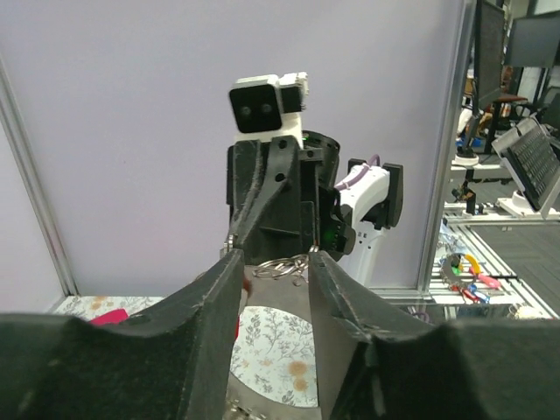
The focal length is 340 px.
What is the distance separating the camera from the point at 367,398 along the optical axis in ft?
0.200

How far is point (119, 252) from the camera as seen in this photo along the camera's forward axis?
0.964 m

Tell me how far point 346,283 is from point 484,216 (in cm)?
144.4

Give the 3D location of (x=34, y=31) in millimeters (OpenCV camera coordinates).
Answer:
(-538, -397, 732)

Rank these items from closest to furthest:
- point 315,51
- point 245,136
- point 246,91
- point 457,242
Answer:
point 246,91, point 245,136, point 315,51, point 457,242

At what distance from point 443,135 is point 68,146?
0.896 m

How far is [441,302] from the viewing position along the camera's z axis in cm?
89.5

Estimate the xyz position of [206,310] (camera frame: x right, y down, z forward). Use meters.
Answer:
(-0.018, 0.023, 0.082)

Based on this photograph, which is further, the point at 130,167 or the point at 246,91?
the point at 130,167

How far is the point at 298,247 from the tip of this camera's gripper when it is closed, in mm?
100

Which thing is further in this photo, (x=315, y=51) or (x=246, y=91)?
(x=315, y=51)

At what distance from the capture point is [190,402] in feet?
0.228

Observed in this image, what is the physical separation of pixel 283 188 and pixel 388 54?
1.978 feet

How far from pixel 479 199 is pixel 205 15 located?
3.944ft

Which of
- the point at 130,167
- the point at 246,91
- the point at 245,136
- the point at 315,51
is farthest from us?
the point at 130,167

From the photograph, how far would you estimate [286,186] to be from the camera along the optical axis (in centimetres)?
24.5

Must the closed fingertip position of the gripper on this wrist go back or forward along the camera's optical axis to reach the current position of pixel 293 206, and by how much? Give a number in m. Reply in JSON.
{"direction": "forward", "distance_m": 0.102}

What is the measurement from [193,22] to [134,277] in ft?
2.301

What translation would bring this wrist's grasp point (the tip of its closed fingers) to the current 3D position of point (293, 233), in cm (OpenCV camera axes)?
(1.2, -0.5, 9.7)

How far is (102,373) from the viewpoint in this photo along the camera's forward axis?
1.60 inches

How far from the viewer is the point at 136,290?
1013 millimetres

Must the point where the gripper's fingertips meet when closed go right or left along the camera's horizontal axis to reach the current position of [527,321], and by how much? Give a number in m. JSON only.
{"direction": "right", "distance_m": 0.029}

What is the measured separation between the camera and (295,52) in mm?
718

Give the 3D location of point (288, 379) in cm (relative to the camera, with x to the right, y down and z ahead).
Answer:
(1.3, 33.7, 69.4)

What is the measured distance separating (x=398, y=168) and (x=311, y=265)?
47.8 centimetres

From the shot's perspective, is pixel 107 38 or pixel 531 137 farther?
pixel 531 137

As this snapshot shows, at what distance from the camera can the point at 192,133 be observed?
0.807 metres
